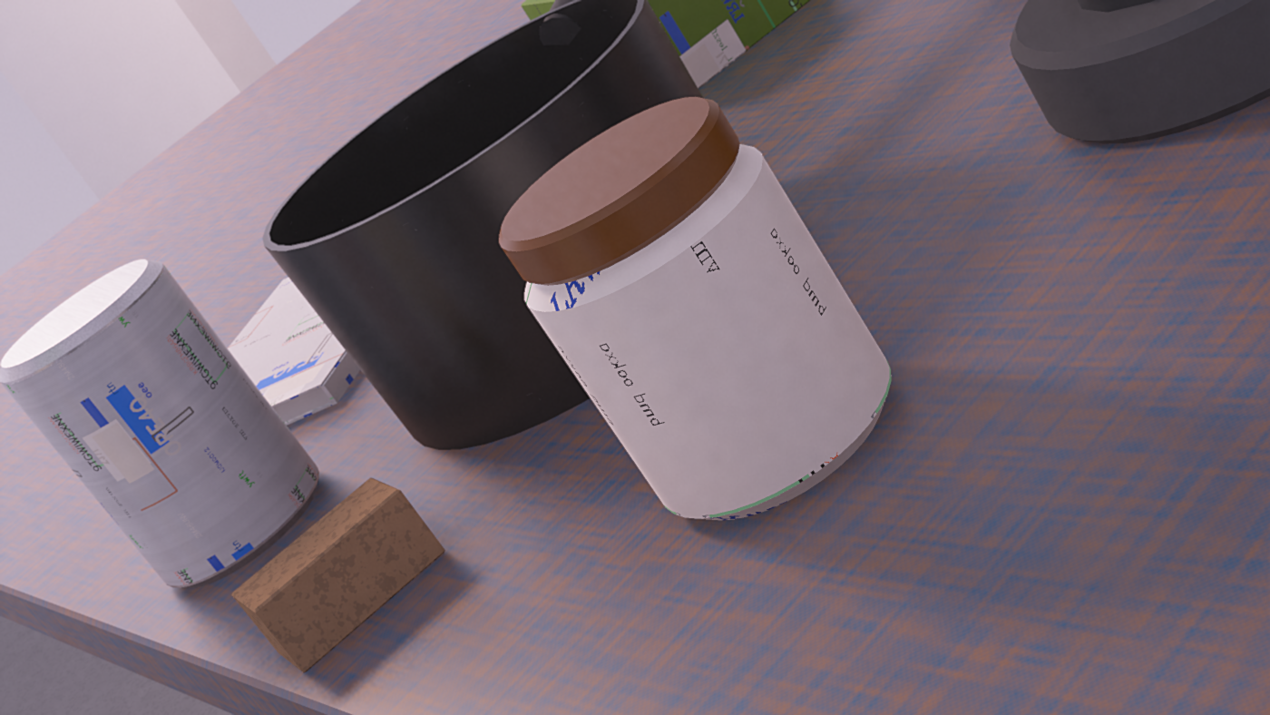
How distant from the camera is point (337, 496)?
725mm

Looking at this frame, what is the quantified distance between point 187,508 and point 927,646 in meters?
0.36

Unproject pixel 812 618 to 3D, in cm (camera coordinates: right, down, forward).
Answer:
(4.4, 6.4, 46.5)

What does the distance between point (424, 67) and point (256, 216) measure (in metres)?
0.19

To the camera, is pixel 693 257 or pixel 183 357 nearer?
pixel 693 257

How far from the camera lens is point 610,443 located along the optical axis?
24.54 inches

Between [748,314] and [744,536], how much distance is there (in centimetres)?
6.4

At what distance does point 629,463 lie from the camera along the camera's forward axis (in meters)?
0.60

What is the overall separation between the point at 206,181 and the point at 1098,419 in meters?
1.13

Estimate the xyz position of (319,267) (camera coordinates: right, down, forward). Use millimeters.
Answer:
(-111, -32, 664)

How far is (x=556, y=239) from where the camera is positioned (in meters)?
0.49

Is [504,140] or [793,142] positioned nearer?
[504,140]

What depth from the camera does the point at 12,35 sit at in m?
3.26

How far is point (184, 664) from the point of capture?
2.242 ft

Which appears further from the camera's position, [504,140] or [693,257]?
[504,140]

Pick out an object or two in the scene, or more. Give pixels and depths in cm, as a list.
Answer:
- can [161,425]: 69.3 cm
- pot [440,244]: 64.0 cm

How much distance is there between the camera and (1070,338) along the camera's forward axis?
51.0cm

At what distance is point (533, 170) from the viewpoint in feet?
2.08
